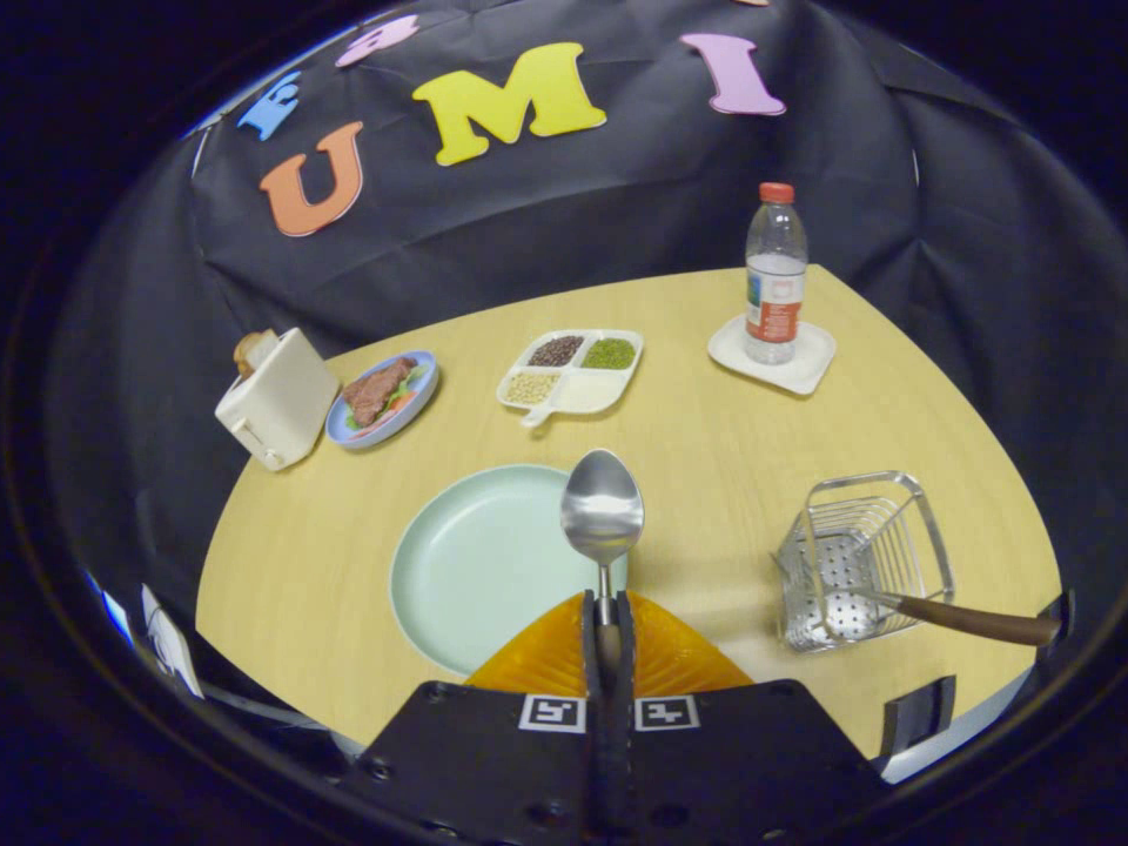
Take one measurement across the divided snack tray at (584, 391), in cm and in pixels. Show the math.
Physical span ≈ 18.1 cm
Opposite edges: (497, 389), (640, 357)
Span in pixels = √((640 - 497)² + (389 - 357)²) = 147 px
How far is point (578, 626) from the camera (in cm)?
10.9
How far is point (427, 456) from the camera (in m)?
0.399
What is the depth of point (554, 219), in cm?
65.7
